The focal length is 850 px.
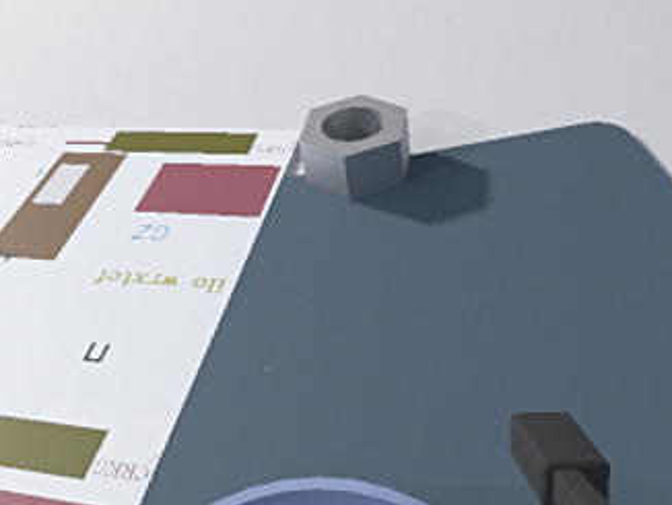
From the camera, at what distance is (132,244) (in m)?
0.314

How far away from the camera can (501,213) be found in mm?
305

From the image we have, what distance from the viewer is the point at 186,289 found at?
292 mm

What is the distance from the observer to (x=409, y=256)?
29.3cm

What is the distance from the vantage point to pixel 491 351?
0.258 meters

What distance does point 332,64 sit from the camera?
1.345 feet

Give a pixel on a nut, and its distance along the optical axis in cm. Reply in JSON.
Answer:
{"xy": [359, 159], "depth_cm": 31.0}
